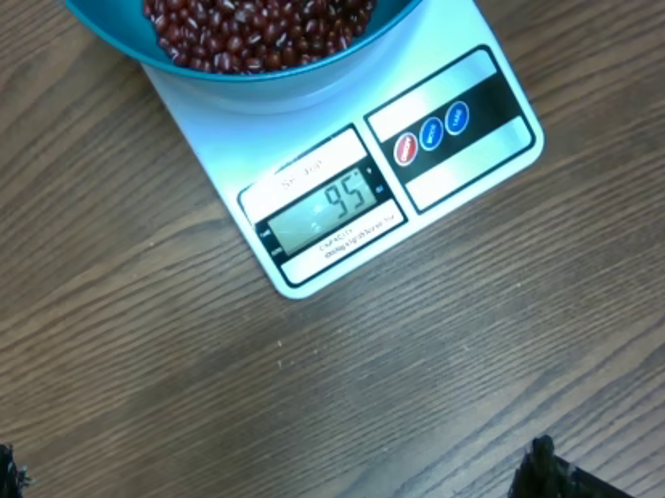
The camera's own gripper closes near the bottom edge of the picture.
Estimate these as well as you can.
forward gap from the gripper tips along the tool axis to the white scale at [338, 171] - 186 mm
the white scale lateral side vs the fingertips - right
